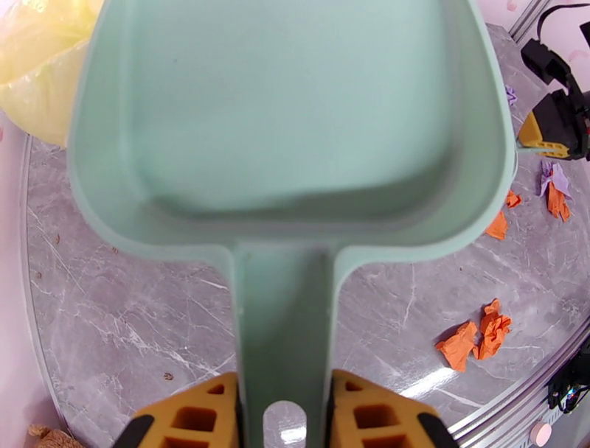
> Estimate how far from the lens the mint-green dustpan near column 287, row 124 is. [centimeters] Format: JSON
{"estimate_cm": 9.8}
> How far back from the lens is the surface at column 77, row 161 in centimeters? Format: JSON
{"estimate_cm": 7.3}
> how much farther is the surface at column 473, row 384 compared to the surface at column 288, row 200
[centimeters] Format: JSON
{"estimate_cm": 22.5}
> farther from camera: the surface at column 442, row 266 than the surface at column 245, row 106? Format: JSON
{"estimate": true}
